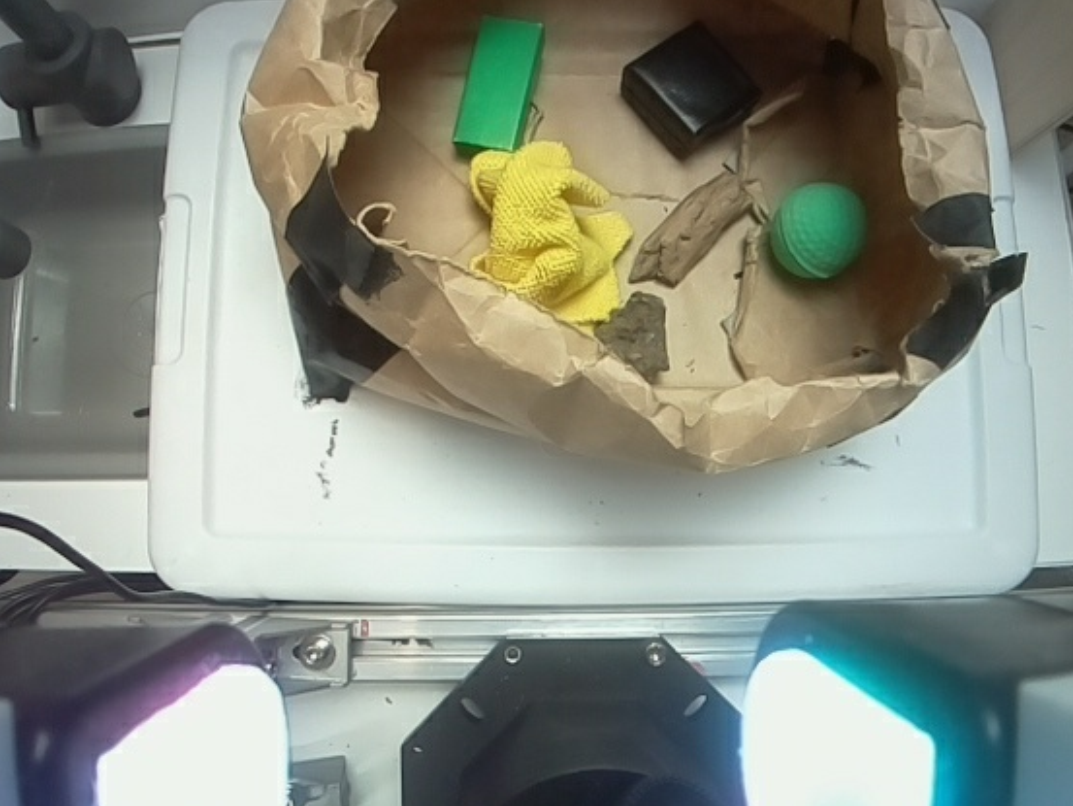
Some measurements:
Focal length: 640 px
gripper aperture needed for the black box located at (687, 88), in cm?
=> ~4.5 centimeters.
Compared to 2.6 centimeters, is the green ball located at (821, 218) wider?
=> Yes.
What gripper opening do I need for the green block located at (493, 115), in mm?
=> ~30 millimeters.
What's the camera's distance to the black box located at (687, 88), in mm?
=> ~278 millimeters.
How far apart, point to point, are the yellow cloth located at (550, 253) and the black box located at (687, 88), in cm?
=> ~11.2 centimeters.
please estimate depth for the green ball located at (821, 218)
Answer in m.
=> ~0.266 meters.
